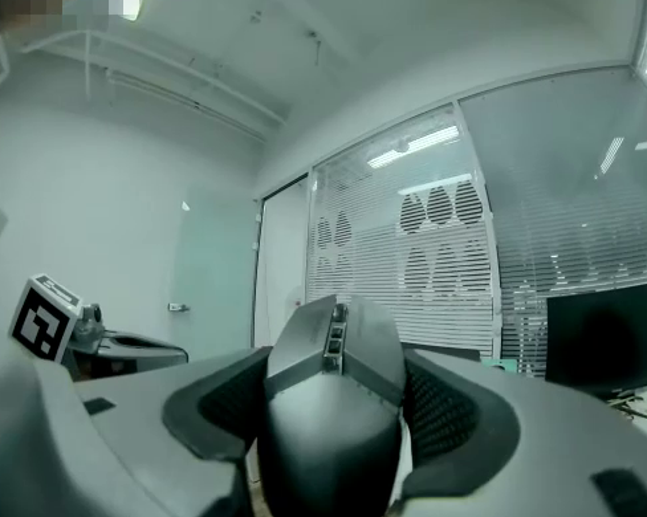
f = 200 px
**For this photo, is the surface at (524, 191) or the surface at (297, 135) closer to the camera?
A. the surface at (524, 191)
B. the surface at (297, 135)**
A. the surface at (524, 191)

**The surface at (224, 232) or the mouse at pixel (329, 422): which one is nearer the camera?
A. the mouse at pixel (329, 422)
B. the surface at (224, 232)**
A. the mouse at pixel (329, 422)

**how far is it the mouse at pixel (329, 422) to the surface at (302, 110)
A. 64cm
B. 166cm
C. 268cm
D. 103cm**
C. 268cm

